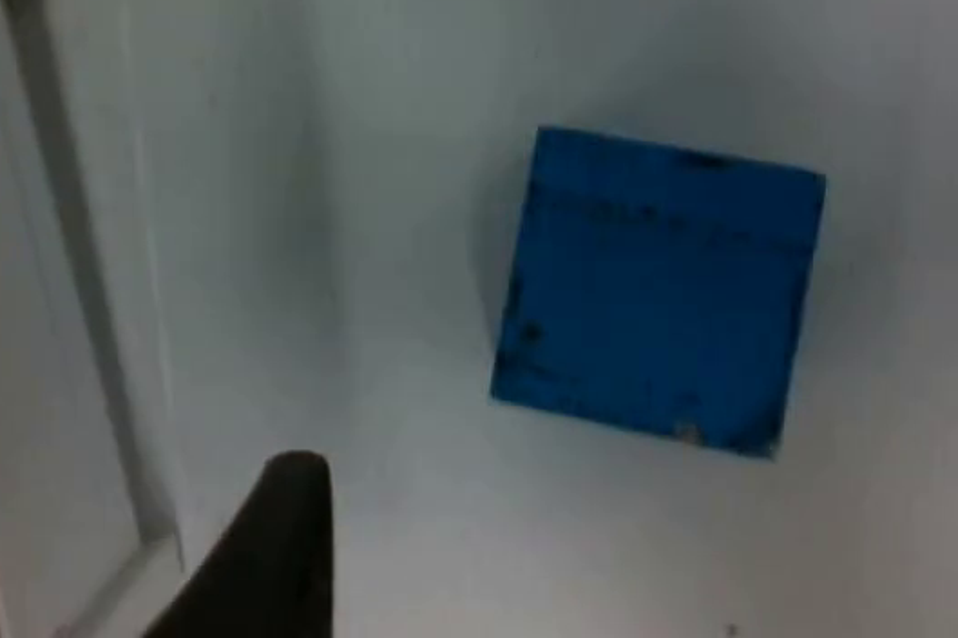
Would the blue block make it through a 0.8 in-wide passage? No
